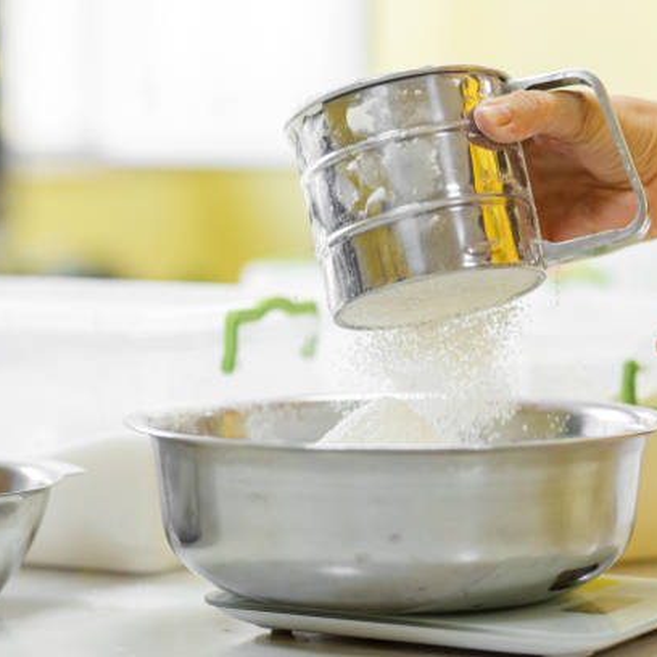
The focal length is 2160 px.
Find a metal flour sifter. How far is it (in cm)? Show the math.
Pixel: (432, 198)
Endpoints: (303, 185), (648, 214)
Apparent size = sqrt((648 - 303)^2 + (214 - 185)^2) = 346 px
Real size: about 16.0 cm
Depth = focal length * real size / apparent size = 2160 * 16.0 / 346 = 99.9 cm
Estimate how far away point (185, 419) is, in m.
1.12
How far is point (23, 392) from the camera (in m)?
1.21
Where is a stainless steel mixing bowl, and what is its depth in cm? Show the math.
Pixel: (400, 504)
Endpoints: (163, 509), (632, 504)
Apparent size = sqrt((632 - 163)^2 + (509 - 504)^2) = 469 px
Real size: about 21.4 cm
Depth = focal length * real size / apparent size = 2160 * 21.4 / 469 = 98.6 cm
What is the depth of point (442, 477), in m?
0.97
